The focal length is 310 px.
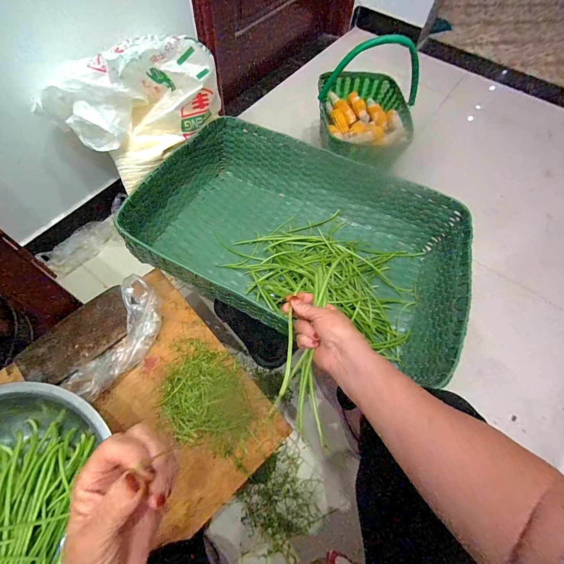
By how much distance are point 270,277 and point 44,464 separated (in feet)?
1.559

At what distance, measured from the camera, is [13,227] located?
734 mm

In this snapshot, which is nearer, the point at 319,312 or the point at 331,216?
the point at 319,312

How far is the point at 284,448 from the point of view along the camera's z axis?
72.2 centimetres

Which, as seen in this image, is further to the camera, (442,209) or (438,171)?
(438,171)

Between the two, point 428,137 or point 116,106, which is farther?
point 428,137

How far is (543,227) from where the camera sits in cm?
136.6

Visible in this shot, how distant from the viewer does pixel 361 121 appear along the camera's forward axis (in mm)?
1033

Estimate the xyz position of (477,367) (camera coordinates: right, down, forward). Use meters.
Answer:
(0.508, 0.223, 0.836)

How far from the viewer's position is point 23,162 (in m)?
0.711

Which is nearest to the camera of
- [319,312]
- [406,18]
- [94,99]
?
[319,312]

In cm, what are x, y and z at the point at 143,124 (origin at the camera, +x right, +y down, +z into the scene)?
(-33.1, -37.3, 69.9)

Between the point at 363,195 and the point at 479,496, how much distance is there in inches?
25.10

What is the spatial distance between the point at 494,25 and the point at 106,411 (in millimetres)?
2459

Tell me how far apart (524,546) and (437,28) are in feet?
7.203

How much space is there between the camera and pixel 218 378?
0.519 m

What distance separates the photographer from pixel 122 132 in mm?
639

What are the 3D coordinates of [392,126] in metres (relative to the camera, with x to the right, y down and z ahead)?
(0.357, -0.510, 1.010)

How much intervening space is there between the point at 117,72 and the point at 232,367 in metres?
0.633

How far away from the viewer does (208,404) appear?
494 millimetres

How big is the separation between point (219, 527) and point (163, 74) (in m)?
0.982

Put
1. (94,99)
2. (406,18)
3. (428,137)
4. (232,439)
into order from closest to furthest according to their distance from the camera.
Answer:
(232,439) → (94,99) → (406,18) → (428,137)

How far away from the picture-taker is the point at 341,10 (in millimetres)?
1396
